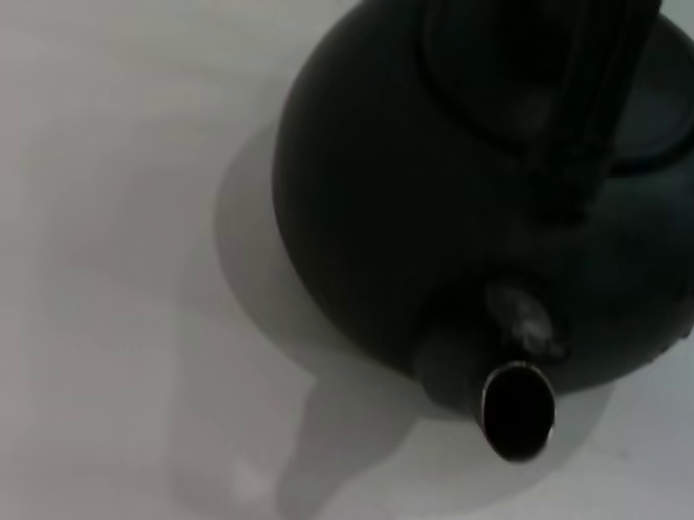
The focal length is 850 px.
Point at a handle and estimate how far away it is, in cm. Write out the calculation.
Position in the image: (572, 156)
Edges: (559, 95), (622, 115)
Size in pixels = √((622 − 559)² + (115 − 95)²) = 66 px
True size ≈ 1.3 cm
Depth = focal length × true size / size in pixels = 850 × 1.3 / 66 = 16.7 cm
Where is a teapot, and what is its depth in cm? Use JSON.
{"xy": [503, 173], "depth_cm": 19.6}
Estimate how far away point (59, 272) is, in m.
0.27
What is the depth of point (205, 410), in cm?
24.9
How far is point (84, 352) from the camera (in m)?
0.26
